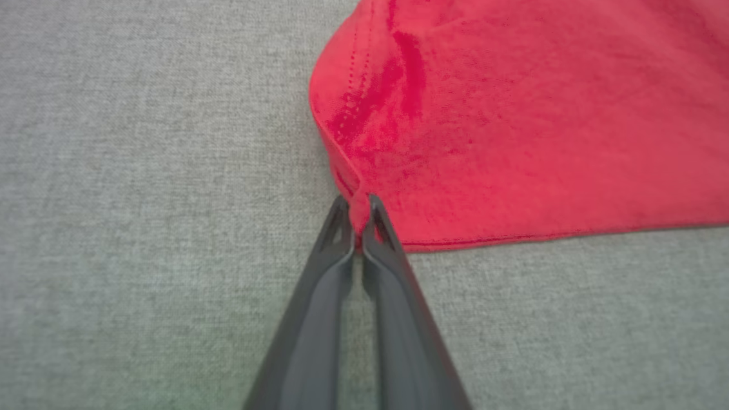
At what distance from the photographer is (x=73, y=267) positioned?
3.21 inches

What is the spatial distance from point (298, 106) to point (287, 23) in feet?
0.160

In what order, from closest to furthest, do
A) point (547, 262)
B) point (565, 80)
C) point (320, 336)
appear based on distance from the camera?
point (320, 336) < point (547, 262) < point (565, 80)

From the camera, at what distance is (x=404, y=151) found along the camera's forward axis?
10.8cm

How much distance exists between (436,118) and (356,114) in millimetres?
29

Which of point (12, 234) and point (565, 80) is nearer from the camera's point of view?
point (12, 234)

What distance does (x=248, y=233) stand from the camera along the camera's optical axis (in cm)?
9.4

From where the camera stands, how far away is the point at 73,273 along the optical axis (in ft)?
0.266

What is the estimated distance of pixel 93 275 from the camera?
0.082 meters

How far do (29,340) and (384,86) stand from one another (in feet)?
0.425

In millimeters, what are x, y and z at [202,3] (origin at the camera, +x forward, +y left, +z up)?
(132, 74, 92)

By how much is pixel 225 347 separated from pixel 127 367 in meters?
0.024

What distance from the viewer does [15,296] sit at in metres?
0.076

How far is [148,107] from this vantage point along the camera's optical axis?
0.341 ft

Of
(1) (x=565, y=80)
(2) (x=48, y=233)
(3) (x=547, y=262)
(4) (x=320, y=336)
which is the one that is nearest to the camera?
(4) (x=320, y=336)

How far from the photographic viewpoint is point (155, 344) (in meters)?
0.080

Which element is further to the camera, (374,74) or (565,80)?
(565,80)

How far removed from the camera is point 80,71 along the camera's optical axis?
10.6cm

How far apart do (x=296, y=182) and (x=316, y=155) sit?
13 mm

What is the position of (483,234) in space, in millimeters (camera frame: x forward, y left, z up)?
(106, -39, -10)

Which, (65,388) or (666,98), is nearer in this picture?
(65,388)

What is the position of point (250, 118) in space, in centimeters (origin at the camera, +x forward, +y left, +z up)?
(10.9, 4.1, 3.1)

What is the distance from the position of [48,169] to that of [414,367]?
12.0 cm
